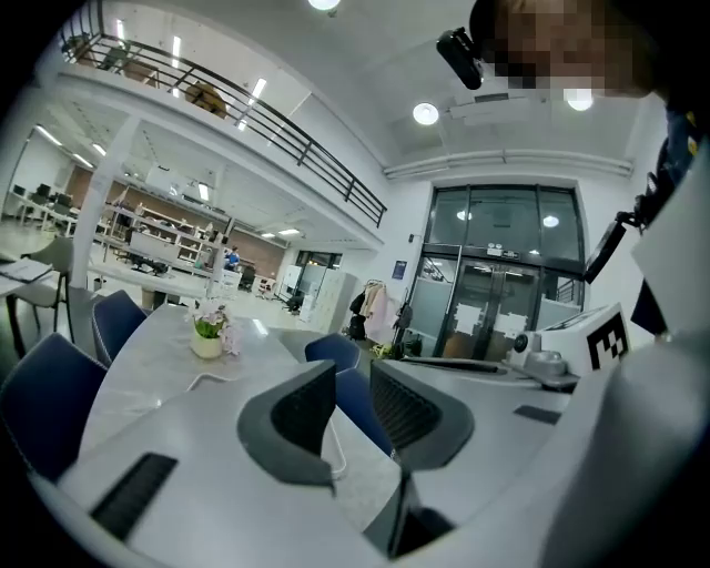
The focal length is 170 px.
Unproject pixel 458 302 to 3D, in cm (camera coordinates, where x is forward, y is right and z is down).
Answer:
(318.7, 218.2, 41.6)

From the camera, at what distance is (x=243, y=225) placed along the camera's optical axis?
5554mm

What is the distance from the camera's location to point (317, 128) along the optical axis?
278.1cm

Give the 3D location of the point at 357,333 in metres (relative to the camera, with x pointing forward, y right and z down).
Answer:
(3.670, 0.070, 1.142)

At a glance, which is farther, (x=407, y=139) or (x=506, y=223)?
(x=407, y=139)

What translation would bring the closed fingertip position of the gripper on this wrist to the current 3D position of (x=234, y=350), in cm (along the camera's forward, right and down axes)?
(47.0, -50.2, 22.5)

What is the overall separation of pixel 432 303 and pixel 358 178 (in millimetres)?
3478

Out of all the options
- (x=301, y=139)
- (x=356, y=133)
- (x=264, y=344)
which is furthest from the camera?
(x=356, y=133)

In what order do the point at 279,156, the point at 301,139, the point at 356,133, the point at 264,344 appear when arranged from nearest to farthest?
the point at 264,344
the point at 279,156
the point at 301,139
the point at 356,133

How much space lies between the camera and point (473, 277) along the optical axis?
3101 mm

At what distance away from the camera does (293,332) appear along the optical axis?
3.72 m

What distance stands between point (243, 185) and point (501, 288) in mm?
5733

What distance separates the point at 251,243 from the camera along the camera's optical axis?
19.295 feet

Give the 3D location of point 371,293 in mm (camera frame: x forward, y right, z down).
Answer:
(3681, 362, 241)

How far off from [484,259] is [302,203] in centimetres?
382.1

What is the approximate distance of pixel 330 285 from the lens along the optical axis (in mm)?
4665

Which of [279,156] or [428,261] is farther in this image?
[428,261]

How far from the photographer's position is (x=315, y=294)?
204.92 inches

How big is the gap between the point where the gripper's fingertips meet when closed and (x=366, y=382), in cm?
57.7

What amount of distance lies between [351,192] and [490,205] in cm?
332.9

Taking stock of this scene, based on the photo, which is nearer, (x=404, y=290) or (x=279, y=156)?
(x=279, y=156)

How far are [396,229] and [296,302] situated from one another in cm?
387.4

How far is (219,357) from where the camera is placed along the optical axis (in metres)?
0.50

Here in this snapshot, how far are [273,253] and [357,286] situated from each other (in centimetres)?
402.4

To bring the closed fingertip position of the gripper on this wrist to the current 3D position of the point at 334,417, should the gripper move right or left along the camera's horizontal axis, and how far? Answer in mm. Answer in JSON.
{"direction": "left", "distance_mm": 70}

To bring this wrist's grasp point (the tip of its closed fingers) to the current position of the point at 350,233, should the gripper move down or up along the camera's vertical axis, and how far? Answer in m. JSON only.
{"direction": "up", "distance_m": 1.197}

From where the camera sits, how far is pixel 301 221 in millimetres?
4162
